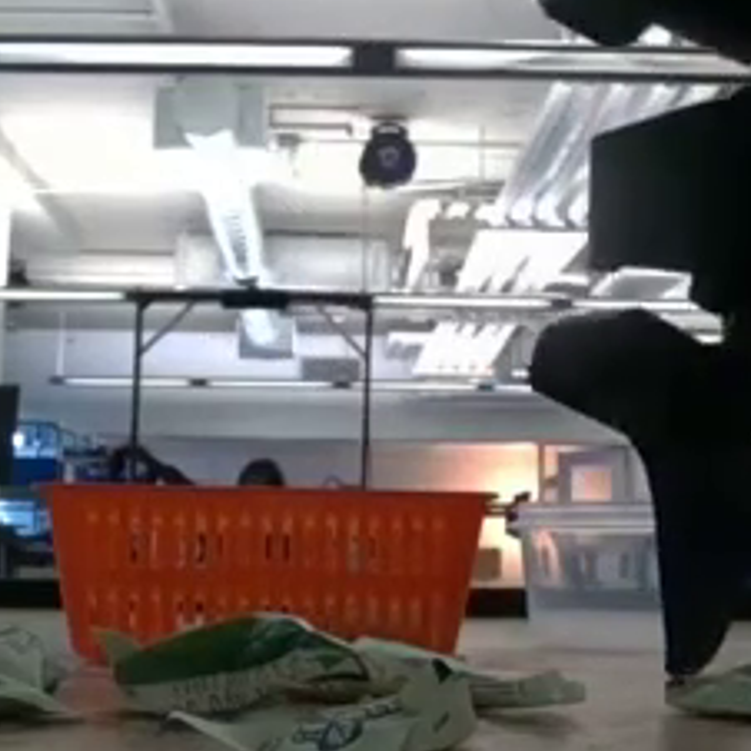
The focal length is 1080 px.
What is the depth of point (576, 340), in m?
0.328
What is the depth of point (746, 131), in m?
0.224
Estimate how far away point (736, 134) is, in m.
0.226
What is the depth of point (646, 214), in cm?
24.4
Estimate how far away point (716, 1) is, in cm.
26.7
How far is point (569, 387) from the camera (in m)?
0.324
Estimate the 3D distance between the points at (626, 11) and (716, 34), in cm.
2.3
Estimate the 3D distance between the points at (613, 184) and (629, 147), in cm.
0.9
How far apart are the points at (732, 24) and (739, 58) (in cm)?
1.3
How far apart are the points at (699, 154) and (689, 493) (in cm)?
10.0
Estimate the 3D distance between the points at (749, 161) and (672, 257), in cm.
2.5
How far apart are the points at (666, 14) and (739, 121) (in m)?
0.064
